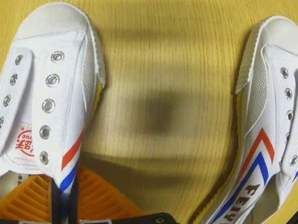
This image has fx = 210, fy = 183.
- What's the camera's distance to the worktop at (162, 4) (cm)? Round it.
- roughly 19 cm
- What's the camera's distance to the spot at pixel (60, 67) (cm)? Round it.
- roughly 12 cm
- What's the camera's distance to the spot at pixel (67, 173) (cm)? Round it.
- roughly 11 cm
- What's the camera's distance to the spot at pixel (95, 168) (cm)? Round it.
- roughly 19 cm
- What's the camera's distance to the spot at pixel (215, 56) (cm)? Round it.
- roughly 19 cm
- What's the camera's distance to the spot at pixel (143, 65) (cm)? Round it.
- roughly 19 cm
